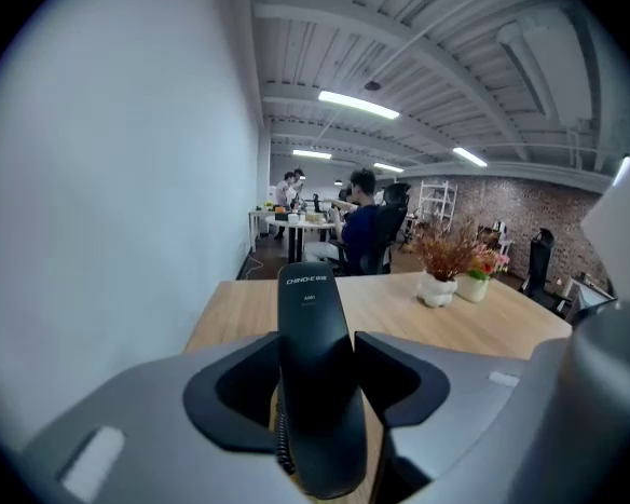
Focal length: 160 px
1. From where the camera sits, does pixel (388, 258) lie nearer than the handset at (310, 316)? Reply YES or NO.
NO.
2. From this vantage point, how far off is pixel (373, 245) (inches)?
Estimated at 48.1in.
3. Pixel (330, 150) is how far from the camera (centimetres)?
Depth: 466.6cm.
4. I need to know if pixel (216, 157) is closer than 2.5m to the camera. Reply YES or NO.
YES.
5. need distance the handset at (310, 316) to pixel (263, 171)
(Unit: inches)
~162.7in
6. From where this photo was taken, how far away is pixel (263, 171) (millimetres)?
Its depth is about 3535mm.
